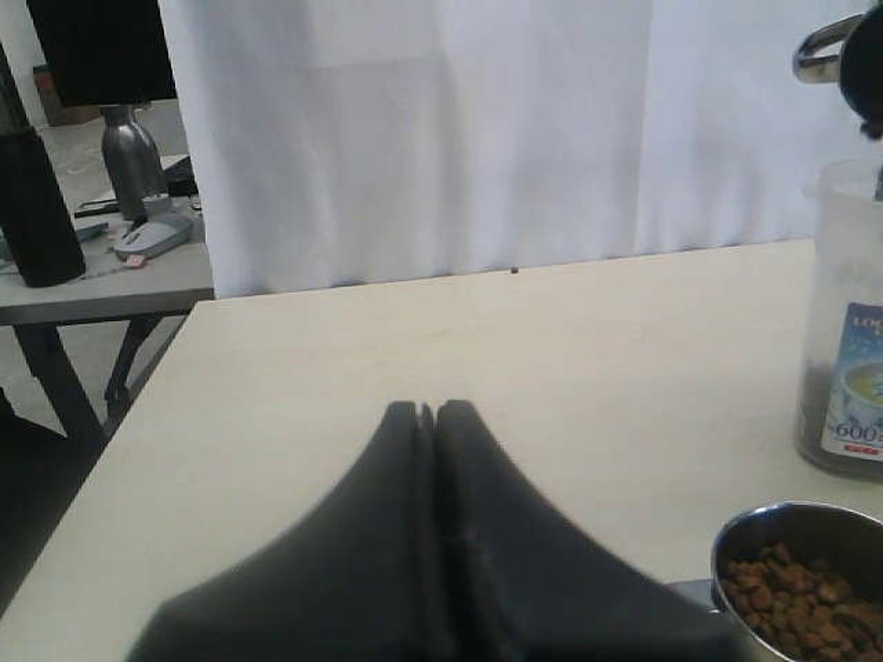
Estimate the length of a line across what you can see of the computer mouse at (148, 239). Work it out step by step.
Real span ≈ 11.3 cm
Opposite edges: (118, 255), (190, 219)
Span in the image = √((190 − 118)² + (255 − 219)²) = 80 px
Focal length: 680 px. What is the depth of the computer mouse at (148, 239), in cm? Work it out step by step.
Depth = focal length × real span ÷ span in the image = 680 × 11.3 ÷ 80 = 96.1 cm
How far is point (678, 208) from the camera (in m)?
0.672
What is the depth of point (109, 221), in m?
1.031
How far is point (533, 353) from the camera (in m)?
0.545
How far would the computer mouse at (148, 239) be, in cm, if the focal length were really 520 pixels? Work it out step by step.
Depth = focal length × real span ÷ span in the image = 520 × 11.3 ÷ 80 = 73.5 cm
